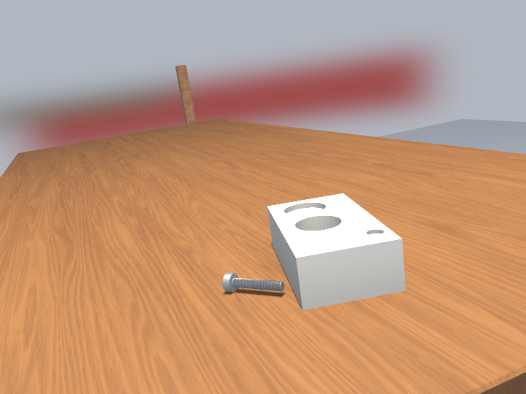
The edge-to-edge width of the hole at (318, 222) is 39 mm.
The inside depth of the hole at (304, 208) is 5 mm.
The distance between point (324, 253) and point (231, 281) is 88 mm.
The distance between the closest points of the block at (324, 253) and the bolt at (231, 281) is 7 mm.
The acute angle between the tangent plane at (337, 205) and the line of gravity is 90 deg.
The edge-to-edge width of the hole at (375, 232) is 13 mm.
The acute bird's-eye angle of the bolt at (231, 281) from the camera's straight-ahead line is 62 deg.
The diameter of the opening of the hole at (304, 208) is 39 mm.
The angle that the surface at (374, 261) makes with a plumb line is 0 deg.
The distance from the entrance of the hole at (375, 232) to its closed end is 3 mm.
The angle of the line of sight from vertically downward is 76 deg.
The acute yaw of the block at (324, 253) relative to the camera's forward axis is 6 deg.
